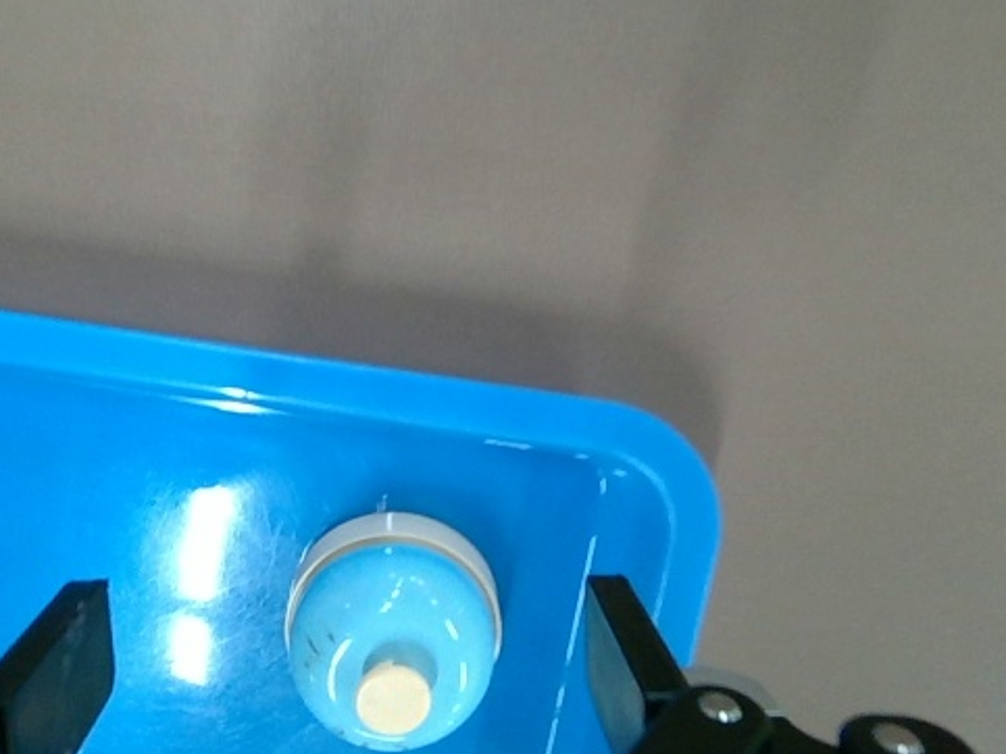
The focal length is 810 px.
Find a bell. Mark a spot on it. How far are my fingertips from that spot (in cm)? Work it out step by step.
Where the fingertips would meet: pixel (347, 592), depth ≈ 16.4 cm
Bell: pixel (390, 617), depth ≈ 20.9 cm
Forward = object depth − fingertip depth = 20.9 − 16.4 = 4.5 cm
Right of the fingertips ≈ 0.8 cm
Down from the fingertips ≈ 2.3 cm
Total distance = √(forward² + right² + down²) = √(4.5² + 0.8² + 2.3²) = 5.1 cm
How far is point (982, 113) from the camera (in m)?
0.224
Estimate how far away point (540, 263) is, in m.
0.234
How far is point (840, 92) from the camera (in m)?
0.224
